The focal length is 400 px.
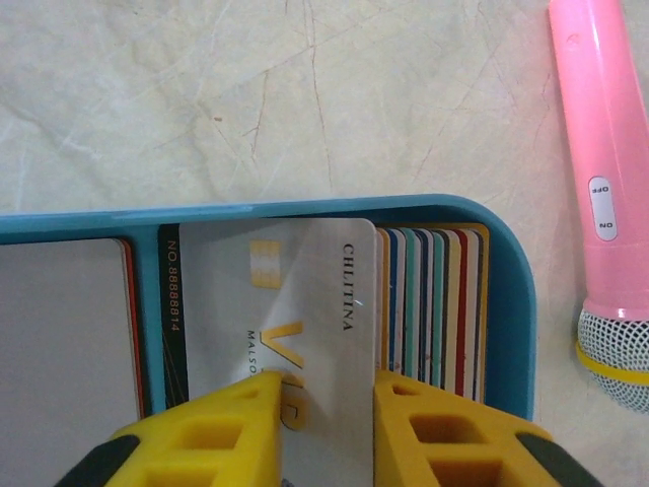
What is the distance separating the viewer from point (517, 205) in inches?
6.60

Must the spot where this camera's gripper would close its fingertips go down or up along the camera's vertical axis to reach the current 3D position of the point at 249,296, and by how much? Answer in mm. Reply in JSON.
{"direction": "up", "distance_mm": 23}

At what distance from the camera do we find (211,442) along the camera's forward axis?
0.238ft

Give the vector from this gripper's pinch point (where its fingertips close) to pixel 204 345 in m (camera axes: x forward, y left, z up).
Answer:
(0.011, 0.032, 0.009)

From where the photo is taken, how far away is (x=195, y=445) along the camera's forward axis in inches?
2.84

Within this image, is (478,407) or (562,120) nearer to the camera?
(478,407)

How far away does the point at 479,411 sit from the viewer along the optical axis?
0.231 ft

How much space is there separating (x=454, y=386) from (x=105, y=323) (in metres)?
0.10

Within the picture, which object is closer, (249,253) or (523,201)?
(249,253)

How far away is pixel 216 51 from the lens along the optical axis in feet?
0.37

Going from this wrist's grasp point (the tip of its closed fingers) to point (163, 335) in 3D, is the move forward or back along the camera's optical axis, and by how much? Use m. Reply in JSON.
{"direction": "forward", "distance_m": 0.018}

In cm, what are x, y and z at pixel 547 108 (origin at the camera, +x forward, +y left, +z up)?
(16.9, -9.7, 5.9)

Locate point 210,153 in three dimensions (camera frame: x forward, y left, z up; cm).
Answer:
(11.6, 3.2, 2.7)

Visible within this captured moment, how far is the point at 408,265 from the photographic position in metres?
0.09

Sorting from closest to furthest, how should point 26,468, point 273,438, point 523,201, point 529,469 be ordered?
point 529,469
point 273,438
point 26,468
point 523,201

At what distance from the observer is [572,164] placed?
0.18m

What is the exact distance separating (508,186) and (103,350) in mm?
157

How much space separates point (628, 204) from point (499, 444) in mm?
139

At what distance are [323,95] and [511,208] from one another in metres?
0.09

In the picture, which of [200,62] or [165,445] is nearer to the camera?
[165,445]

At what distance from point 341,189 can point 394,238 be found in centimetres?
4.8

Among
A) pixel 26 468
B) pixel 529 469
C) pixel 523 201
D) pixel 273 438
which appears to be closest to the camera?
pixel 529 469

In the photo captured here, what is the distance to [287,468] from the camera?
0.300 ft

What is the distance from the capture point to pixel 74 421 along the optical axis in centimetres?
10.2

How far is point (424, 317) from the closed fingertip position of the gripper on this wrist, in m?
0.03

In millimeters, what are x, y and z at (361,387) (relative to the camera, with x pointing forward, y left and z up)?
(78, -8, -28)

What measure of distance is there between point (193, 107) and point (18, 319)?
70 millimetres
